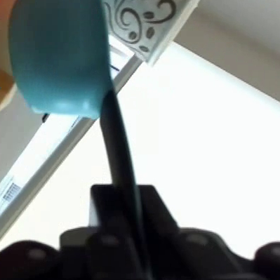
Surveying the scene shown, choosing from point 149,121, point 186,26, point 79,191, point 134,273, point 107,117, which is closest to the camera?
point 134,273

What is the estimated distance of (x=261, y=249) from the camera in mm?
131

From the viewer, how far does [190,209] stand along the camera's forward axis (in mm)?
1513

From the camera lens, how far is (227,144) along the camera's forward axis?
177.3cm

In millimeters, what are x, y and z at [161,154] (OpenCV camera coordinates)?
(60, 45, 1607)

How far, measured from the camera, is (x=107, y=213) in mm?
147

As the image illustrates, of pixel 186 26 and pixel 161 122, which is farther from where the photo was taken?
pixel 186 26

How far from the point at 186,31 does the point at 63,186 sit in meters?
0.894

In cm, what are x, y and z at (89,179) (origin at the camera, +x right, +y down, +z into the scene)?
(-13.5, 10.5, 137.5)

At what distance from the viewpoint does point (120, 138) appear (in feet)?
0.532

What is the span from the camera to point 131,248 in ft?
0.414

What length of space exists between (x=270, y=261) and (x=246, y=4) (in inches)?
77.47

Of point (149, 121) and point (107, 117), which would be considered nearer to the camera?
point (107, 117)

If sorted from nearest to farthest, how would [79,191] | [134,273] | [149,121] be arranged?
[134,273], [79,191], [149,121]

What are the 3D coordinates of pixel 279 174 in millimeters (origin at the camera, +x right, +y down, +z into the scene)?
(434, 113, 1789)

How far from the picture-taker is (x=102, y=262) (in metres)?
0.116

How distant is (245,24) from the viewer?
80.33 inches

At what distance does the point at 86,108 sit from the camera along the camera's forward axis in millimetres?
181

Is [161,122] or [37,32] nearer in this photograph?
[37,32]

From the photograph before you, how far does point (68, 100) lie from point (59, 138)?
4.117 ft

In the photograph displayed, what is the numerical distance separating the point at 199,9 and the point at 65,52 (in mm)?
1953

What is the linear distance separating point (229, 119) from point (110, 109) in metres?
1.708

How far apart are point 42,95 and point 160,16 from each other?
0.590ft
